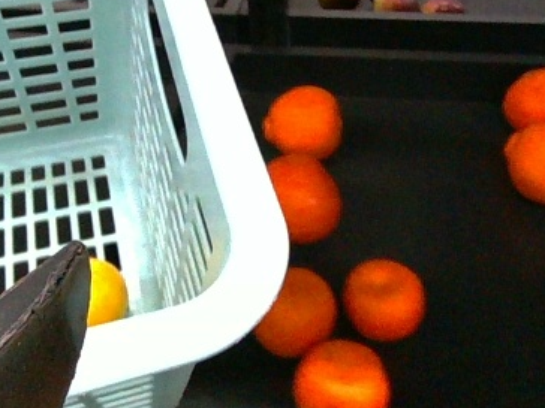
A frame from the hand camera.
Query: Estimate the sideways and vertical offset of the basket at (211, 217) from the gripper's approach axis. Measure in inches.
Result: Go 1.3 in left and 2.2 in down.
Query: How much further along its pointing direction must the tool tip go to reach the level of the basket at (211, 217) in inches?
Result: 3.3 in ahead.
